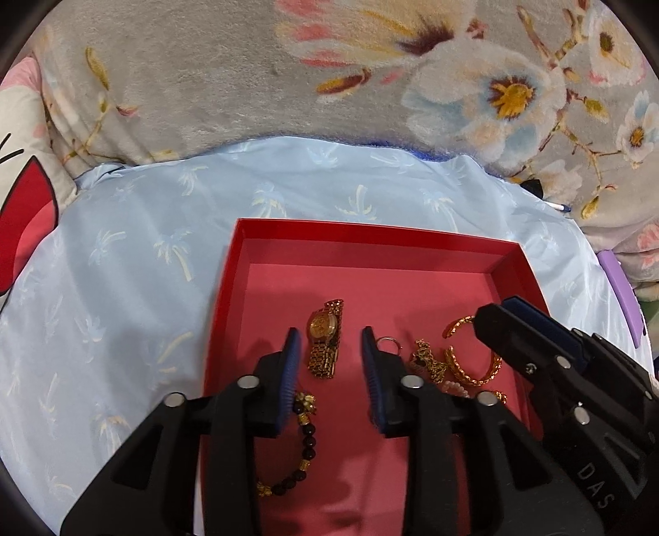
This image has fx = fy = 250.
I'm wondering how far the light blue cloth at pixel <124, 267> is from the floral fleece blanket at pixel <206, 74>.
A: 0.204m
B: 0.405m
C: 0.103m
A
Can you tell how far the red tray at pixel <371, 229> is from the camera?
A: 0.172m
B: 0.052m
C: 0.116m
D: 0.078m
A
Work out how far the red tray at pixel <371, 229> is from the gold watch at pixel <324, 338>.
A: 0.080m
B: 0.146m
A
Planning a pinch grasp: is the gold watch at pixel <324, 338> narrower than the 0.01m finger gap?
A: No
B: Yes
A
